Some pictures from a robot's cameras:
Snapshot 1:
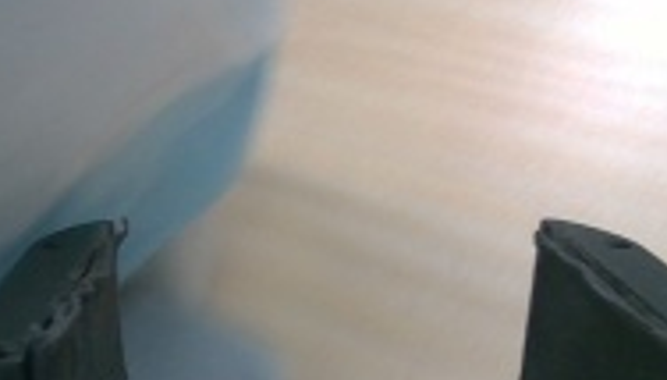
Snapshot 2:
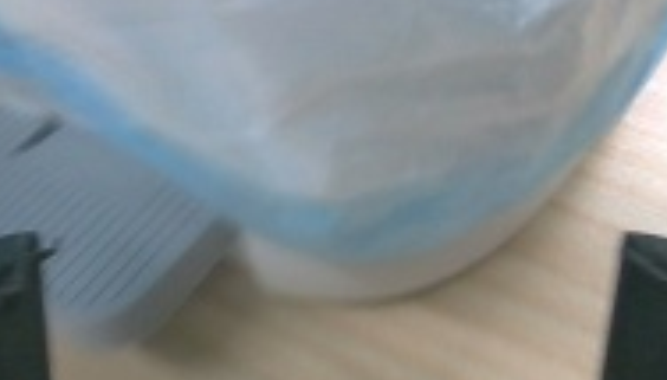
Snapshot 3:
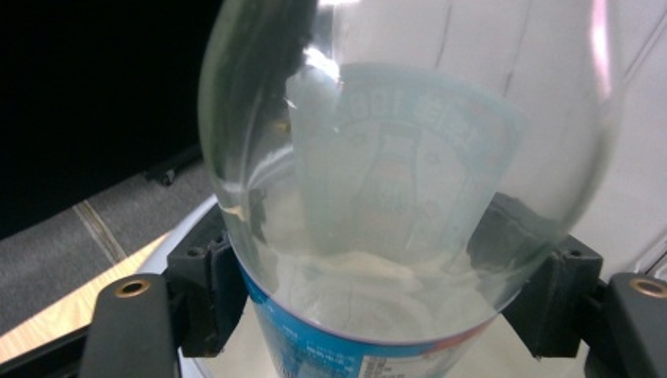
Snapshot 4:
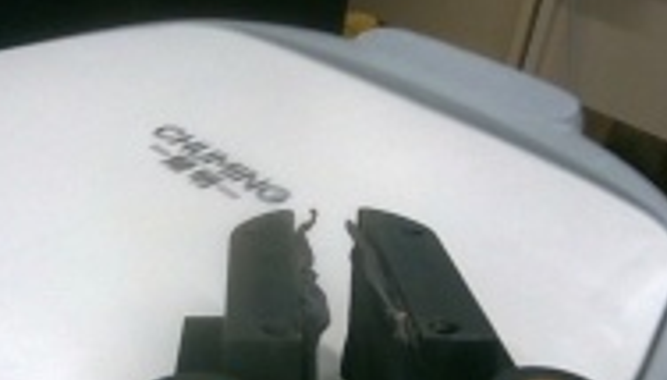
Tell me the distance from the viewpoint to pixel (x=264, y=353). Around 7.7 centimeters.
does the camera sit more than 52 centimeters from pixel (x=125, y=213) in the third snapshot Yes.
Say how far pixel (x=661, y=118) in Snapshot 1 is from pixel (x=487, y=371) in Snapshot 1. Around 8.1 centimeters.
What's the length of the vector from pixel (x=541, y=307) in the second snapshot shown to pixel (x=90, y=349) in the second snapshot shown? Around 9.5 centimeters.
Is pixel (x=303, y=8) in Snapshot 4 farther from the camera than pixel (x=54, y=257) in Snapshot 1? Yes.
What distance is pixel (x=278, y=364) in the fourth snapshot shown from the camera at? Around 7.7 centimeters.
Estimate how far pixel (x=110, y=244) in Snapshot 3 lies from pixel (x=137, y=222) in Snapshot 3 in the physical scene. Around 11.0 centimeters.
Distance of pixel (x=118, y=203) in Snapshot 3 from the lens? Around 128.4 centimeters.
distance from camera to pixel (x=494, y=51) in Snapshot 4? Around 164.5 centimeters.
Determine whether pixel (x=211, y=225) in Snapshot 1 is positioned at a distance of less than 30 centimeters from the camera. Yes.
